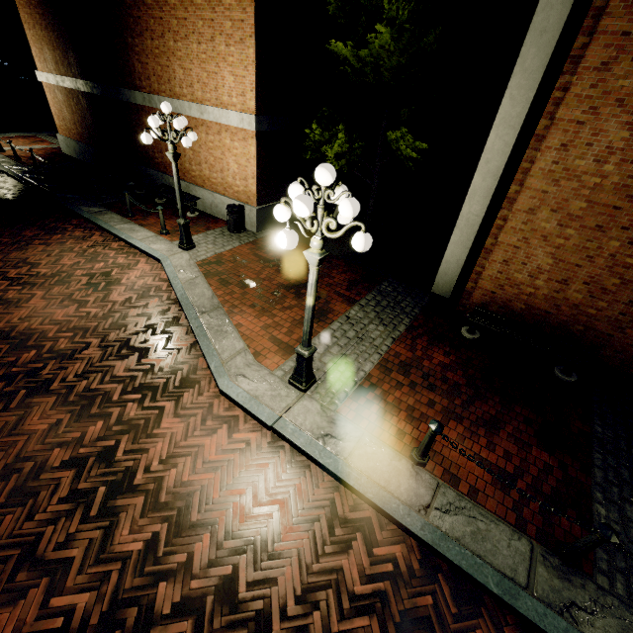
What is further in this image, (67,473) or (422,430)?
(422,430)

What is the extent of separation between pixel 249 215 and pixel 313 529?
375 inches

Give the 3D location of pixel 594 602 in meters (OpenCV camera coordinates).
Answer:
(3.19, 3.28, 3.63)

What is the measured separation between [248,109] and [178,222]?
12.7 feet

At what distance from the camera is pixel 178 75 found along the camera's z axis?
1018 cm

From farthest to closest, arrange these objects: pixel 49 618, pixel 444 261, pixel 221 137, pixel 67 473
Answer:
pixel 221 137 → pixel 444 261 → pixel 67 473 → pixel 49 618

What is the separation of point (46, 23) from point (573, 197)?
2009 cm

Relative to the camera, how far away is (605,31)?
4.88 metres

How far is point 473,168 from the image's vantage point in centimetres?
1205

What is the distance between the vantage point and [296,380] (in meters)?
5.62

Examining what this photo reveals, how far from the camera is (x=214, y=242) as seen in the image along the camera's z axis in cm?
1011

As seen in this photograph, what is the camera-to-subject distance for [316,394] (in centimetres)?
564

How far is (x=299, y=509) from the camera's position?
13.9 feet

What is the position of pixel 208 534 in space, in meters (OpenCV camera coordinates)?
(-1.33, 2.68, 3.89)

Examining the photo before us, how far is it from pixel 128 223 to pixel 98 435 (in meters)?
8.26

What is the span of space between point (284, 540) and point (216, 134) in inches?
441

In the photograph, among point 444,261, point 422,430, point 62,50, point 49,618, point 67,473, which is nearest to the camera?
point 49,618

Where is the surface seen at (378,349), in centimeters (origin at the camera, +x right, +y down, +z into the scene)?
(132, 71, 677)

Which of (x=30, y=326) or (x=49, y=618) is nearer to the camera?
(x=49, y=618)

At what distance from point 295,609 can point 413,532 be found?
1638mm

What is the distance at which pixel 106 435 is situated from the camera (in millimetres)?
4777

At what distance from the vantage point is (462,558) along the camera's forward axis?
151 inches

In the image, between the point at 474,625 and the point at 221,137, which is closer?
the point at 474,625
